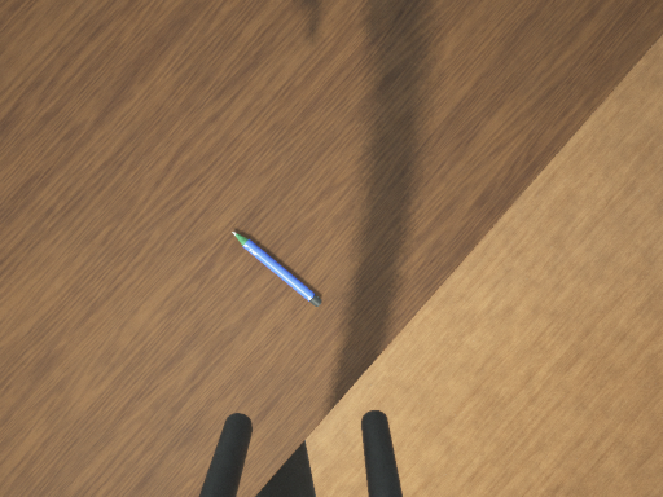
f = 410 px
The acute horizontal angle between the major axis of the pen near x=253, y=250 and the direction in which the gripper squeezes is 43 deg.
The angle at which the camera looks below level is 77 deg.
